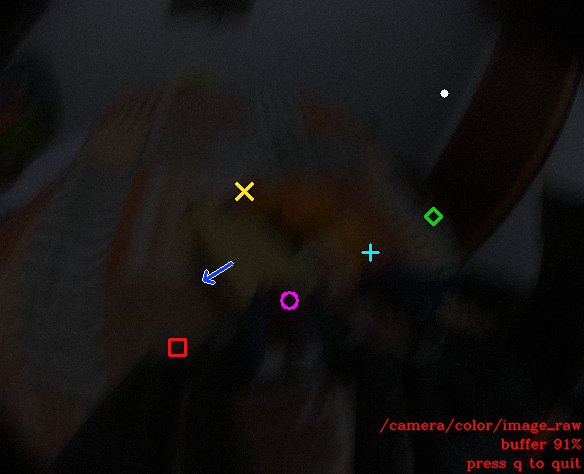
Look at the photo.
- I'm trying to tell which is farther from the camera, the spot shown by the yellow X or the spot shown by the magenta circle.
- The more distant is the spot shown by the yellow X.
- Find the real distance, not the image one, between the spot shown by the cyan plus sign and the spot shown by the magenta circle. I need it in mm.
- Straight line: 123 mm.
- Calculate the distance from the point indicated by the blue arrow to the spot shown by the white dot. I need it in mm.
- roughly 2106 mm
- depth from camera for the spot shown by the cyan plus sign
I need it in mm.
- The depth is 209 mm.
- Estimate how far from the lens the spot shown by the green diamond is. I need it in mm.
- 1570 mm, roughly.
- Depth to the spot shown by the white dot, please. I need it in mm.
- The depth is 1263 mm.
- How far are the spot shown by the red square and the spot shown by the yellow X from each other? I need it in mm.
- Somewhere around 162 mm.
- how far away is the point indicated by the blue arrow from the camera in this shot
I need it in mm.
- 161 mm from the camera.
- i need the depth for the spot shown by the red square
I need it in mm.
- 139 mm.
